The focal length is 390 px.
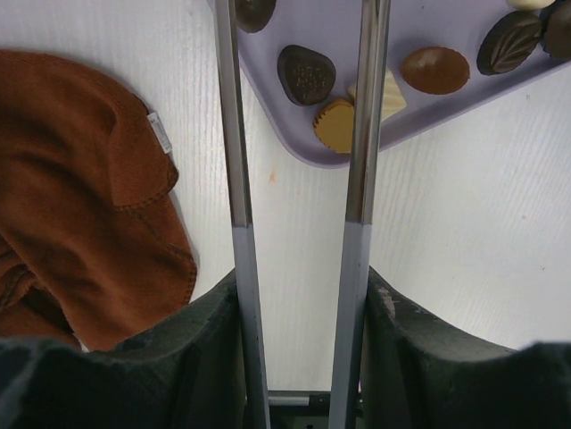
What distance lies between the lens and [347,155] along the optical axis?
0.767 feet

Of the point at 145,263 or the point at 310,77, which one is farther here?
the point at 145,263

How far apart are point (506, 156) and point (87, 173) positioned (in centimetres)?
26.6

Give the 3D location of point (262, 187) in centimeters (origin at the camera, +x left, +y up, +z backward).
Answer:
(1.4, 1.8, -25.3)

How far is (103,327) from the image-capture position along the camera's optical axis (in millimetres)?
262

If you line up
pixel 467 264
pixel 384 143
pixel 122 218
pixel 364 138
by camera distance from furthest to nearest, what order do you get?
pixel 467 264 → pixel 122 218 → pixel 384 143 → pixel 364 138

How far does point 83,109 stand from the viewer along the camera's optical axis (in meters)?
0.223

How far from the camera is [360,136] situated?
3.73 inches

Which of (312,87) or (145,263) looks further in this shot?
(145,263)

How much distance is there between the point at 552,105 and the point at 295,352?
259mm

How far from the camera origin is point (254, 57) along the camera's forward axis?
213mm

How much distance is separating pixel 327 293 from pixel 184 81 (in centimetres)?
17.8

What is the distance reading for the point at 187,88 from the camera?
22.5 centimetres

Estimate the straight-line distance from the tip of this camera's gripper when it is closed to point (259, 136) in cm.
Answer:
11.3

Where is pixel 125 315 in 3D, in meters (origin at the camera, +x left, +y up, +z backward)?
(0.106, -0.067, -0.263)

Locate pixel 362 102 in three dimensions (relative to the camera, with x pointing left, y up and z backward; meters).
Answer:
(-0.019, 0.027, -0.093)

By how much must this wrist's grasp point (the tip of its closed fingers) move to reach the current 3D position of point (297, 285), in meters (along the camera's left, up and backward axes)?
(-0.002, -0.034, -0.141)

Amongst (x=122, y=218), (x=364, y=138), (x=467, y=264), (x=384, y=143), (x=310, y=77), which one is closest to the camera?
(x=364, y=138)

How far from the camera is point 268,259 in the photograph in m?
0.279

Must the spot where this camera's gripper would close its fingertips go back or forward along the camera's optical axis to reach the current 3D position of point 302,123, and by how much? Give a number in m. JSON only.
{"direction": "forward", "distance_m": 0.082}

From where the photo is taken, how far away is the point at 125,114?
212mm

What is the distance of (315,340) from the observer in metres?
0.315

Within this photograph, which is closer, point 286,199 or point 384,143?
point 384,143

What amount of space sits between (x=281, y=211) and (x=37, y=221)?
0.477ft

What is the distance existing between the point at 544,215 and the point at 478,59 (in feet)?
0.423

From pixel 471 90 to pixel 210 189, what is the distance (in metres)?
0.172

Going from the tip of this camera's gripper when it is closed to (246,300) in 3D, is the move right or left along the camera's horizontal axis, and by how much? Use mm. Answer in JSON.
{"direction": "left", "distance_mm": 18}
